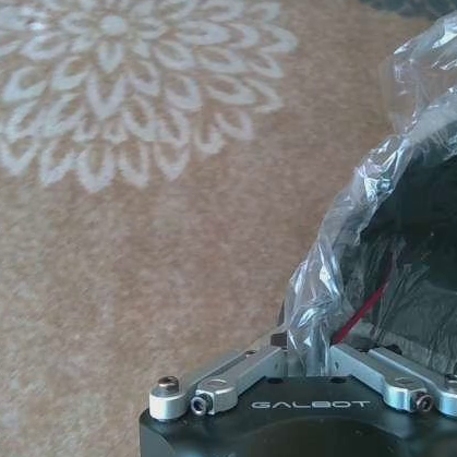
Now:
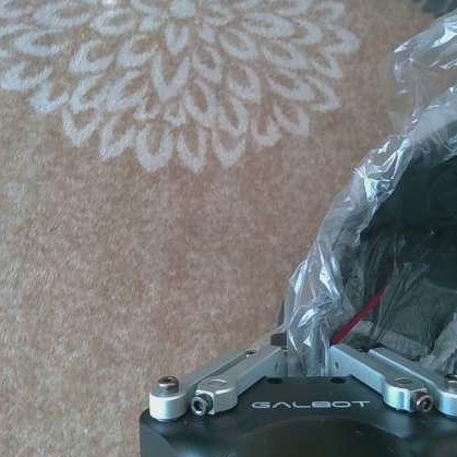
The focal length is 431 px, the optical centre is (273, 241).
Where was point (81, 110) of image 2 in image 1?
[17, 139]
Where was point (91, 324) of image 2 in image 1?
[44, 354]
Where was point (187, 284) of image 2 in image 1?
[140, 302]
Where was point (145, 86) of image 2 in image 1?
[82, 107]
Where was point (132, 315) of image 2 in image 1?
[87, 341]
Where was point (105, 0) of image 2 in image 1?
[33, 26]
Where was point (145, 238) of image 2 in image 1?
[94, 260]
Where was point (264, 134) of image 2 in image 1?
[207, 142]
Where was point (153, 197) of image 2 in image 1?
[98, 218]
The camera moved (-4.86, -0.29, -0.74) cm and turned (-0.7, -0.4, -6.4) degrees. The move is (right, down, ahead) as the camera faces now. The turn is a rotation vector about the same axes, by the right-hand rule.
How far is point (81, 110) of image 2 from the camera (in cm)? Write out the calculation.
Match in image 1: (17, 139)
Lens distortion: small
With the camera's turn undone = (17, 139) rotated by (0.7, 0.4, 6.4) degrees = (33, 106)
Disparity in x = 33 - 81 = -48 px
Pixels from centre = 33 - 273 = -240 px
Depth = (focal length * move right - pixels from centre * move ahead) / disparity = (431 * (-4.86) - (-240) * (-0.74)) / (-48) = (-2094.66 - 177.6) / (-48) = -2272.26 / (-48) = 47.3 cm
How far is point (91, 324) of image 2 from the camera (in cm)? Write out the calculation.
Match in image 1: (44, 354)
Lens distortion: small
With the camera's turn undone = (44, 354) rotated by (0.7, 0.4, 6.4) degrees = (38, 322)
Disparity in x = 38 - 91 = -53 px
Pixels from centre = 38 - 273 = -235 px
Depth = (focal length * move right - pixels from centre * move ahead) / disparity = (431 * (-4.86) - (-235) * (-0.74)) / (-53) = (-2094.66 - 173.9) / (-53) = -2268.56 / (-53) = 42.8 cm
